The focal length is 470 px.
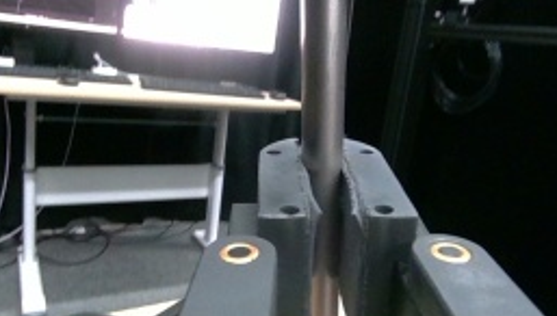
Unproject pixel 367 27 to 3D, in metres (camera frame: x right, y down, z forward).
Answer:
(0.273, -0.404, 1.451)

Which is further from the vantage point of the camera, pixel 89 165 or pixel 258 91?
pixel 89 165

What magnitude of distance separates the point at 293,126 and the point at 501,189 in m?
1.268

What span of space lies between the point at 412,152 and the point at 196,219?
3.864 ft

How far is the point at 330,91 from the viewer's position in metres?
0.088

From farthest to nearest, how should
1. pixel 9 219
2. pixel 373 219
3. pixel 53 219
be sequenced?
pixel 53 219 → pixel 9 219 → pixel 373 219

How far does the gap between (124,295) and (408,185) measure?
1036 mm

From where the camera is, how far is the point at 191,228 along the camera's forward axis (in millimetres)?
2223

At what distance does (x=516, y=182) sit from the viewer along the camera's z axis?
127.5cm

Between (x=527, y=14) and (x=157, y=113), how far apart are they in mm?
1413

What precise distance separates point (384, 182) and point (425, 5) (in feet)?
4.705

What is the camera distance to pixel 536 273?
1223 mm

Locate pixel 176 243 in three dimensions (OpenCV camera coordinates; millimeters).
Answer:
(-447, 375, 2056)

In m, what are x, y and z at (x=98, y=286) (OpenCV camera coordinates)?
(-0.633, 0.453, 1.641)

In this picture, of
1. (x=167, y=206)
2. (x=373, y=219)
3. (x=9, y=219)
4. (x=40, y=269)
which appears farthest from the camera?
(x=167, y=206)

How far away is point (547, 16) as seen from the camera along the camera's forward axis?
121.1 centimetres

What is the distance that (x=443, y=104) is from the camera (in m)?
1.474

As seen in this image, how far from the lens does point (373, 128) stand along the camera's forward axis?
1.521 metres

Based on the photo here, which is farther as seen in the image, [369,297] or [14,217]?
[14,217]

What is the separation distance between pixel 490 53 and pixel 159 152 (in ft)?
4.472

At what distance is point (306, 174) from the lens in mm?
92

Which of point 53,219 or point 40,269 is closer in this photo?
point 40,269

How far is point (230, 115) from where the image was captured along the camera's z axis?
2213 millimetres
